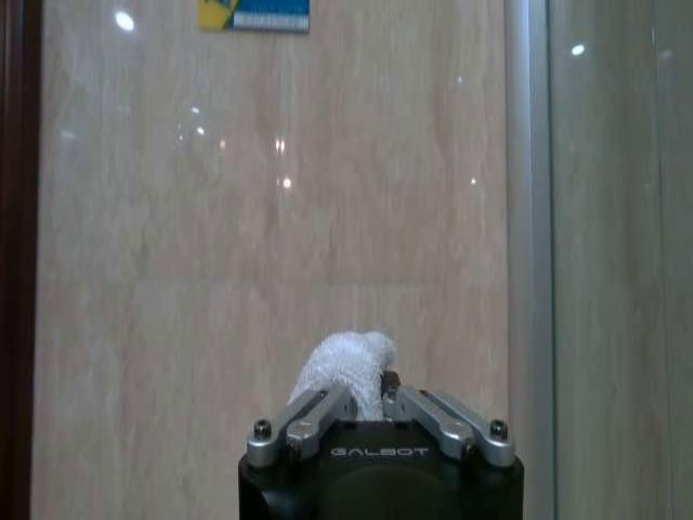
Input: In the actual world, point 54,320 is how far from point 548,46, in inches?
Output: 21.9 inches
Input: Please estimate how far the towel at 344,367 lies from point 41,236. (in inches)
Output: 14.7 inches
Input: Work out which of the towel at 344,367 and point 548,46 is closer to the camera.
Output: The towel at 344,367
Input: What's the camera depth reading for point 373,264, in inches?
Output: 15.2 inches
Input: How far does point 41,236 lie from the point of view of this shot, in inches?
Output: 14.3 inches
Input: please estimate depth for point 439,355
(in inches)
Output: 15.2 inches
